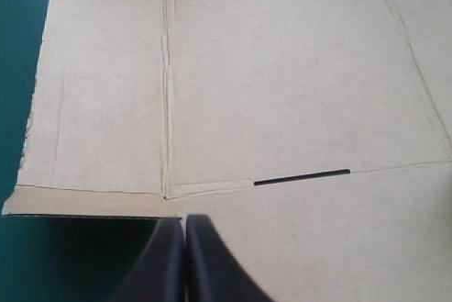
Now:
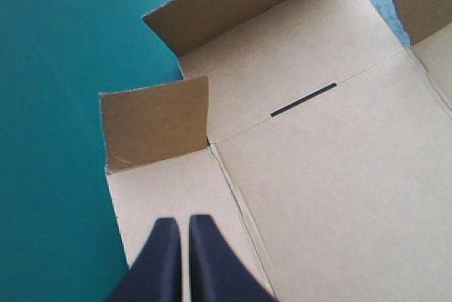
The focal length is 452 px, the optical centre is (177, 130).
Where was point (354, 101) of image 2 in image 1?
[241, 6]
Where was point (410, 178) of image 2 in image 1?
[293, 60]
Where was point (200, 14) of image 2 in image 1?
out of view
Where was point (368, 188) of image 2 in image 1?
[255, 74]
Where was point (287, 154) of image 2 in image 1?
[179, 56]
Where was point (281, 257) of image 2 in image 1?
[172, 145]
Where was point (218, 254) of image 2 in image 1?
on the gripper
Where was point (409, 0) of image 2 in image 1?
out of view
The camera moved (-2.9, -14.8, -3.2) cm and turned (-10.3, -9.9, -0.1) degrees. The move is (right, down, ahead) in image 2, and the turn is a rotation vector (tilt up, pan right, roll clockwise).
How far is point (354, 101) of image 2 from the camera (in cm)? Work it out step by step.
In image 1: (241, 6)
Lens distortion: small
With the camera's turn undone = (241, 6) rotated by (10.3, 9.9, 0.1) degrees = (332, -95)
Disparity in y = -95 − 101 = -196 px
Pixels from centre = -95 − 130 = -225 px
Depth = (focal length × move down − pixels from centre × move ahead) ÷ disparity = (452 × (-14.8) − (-225) × (-3.2)) ÷ (-196) = (-6689.6 − 720) ÷ (-196) = -7409.6 ÷ (-196) = 37.8 cm
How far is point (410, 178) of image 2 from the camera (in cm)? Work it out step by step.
In image 1: (293, 60)
Lens distortion: small
With the camera's turn undone = (293, 60) rotated by (10.3, 9.9, 0.1) degrees = (389, -34)
Disparity in y = -34 − 178 = -212 px
Pixels from centre = -34 − 130 = -164 px
Depth = (focal length × move down − pixels from centre × move ahead) ÷ disparity = (452 × (-14.8) − (-164) × (-3.2)) ÷ (-212) = (-6689.6 − 524.8) ÷ (-212) = -7214.4 ÷ (-212) = 34.0 cm
